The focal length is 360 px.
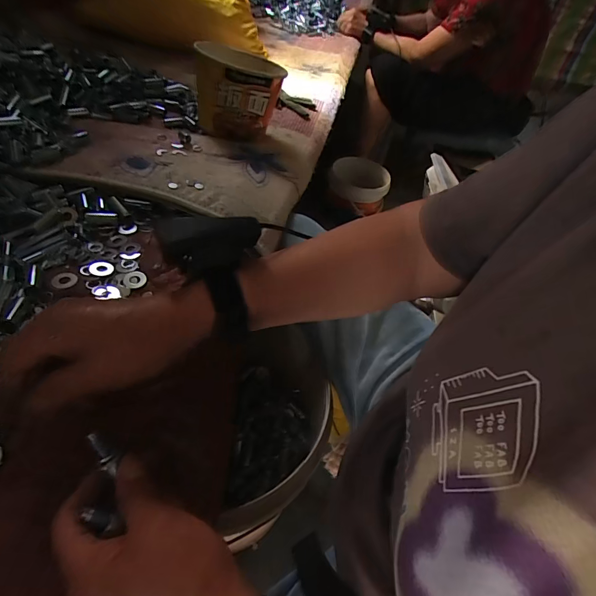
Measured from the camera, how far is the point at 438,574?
175 mm

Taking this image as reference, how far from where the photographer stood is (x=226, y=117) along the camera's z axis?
1.836 ft

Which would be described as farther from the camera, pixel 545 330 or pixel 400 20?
pixel 400 20

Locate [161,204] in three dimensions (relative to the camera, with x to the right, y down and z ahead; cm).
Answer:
(-16.3, -11.1, 43.2)

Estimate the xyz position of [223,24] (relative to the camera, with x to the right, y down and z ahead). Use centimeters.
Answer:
(-17.9, -65.6, 87.4)

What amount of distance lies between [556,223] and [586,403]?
0.326ft

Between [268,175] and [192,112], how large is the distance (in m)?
0.259

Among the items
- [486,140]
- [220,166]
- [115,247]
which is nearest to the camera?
[115,247]

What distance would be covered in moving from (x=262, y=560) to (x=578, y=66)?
281.3cm

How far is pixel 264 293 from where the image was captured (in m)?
0.264

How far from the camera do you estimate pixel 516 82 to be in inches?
48.43

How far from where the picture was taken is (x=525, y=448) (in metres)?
0.172

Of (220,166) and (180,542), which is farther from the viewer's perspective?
(220,166)

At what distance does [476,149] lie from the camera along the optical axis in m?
1.337

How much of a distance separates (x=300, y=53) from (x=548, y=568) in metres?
1.192

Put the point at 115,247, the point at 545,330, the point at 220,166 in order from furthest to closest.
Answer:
the point at 220,166
the point at 115,247
the point at 545,330

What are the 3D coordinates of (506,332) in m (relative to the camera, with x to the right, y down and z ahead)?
(0.116, 0.019, 0.202)

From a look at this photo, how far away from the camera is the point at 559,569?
14.1 cm

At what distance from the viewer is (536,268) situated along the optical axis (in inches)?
8.00

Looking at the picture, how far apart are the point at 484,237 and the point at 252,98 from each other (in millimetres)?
440

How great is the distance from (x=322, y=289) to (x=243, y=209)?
212 millimetres

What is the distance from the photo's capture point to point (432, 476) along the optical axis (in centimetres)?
20.7

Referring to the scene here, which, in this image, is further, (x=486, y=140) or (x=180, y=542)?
(x=486, y=140)
